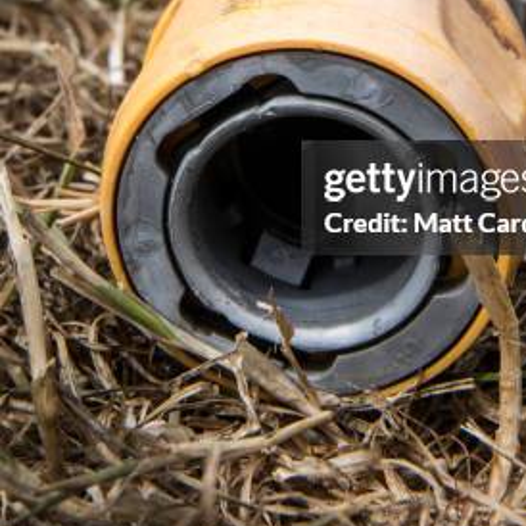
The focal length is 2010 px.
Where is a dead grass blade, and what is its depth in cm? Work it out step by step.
Location: (160, 323)
Endpoints: (22, 215), (310, 407)
Size in the image = sqrt((310 - 22)**2 + (407 - 215)**2) = 346 px
Actual size ~ 3.4 cm
Distance = focal length * actual size / size in the image = 2010 * 3.4 / 346 = 19.8 cm
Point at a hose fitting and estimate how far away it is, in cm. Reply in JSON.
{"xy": [317, 70], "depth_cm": 19.1}
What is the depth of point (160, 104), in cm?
19.4
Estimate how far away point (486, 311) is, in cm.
19.4
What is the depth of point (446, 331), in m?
0.199
